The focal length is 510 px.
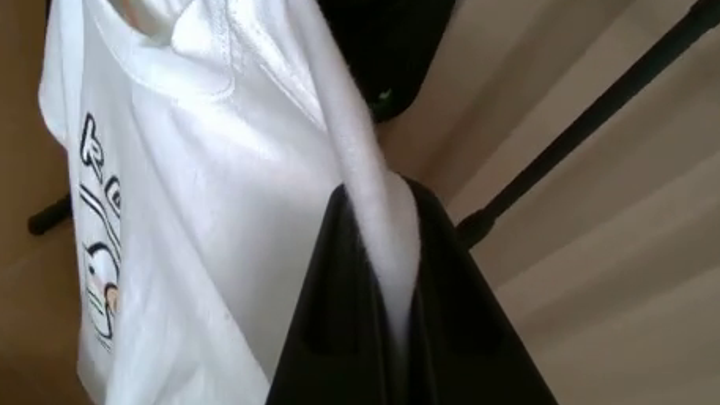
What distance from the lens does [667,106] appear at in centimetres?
76.1

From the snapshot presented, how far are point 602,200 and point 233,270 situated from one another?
36.23 inches

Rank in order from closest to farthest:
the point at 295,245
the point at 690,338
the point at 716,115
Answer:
the point at 295,245 → the point at 716,115 → the point at 690,338

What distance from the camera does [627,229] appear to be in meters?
0.956

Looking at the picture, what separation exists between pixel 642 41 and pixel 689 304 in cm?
55.7

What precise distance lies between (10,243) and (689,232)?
54.76 inches

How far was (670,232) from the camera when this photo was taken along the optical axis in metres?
0.908

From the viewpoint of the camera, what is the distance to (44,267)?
1114 millimetres

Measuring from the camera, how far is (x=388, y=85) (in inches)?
40.70

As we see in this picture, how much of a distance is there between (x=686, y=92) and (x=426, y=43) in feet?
1.386

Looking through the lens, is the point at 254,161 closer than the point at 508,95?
Yes

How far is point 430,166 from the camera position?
1150 millimetres

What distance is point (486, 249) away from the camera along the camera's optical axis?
1.230 metres

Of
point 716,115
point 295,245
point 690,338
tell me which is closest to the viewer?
point 295,245

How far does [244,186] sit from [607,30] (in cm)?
73.6

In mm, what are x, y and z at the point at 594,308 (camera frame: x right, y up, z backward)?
(527, -239, -1142)

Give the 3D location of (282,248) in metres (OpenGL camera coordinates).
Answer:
(-0.024, -0.014, -0.153)

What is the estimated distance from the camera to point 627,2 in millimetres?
694

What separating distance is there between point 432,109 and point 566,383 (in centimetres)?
87.3

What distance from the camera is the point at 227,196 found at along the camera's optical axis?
0.165 m

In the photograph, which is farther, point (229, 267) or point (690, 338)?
point (690, 338)

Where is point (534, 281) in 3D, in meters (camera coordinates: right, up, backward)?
(0.412, -0.188, -1.202)
